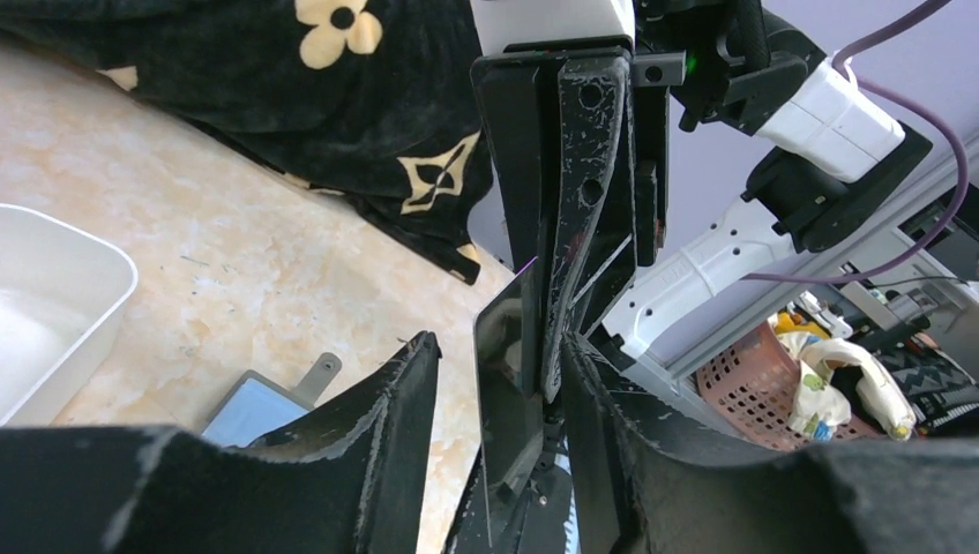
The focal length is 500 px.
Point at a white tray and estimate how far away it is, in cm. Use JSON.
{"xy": [69, 276], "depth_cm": 34.6}
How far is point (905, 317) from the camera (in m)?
0.865
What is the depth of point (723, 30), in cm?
24.5
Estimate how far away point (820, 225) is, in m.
0.445
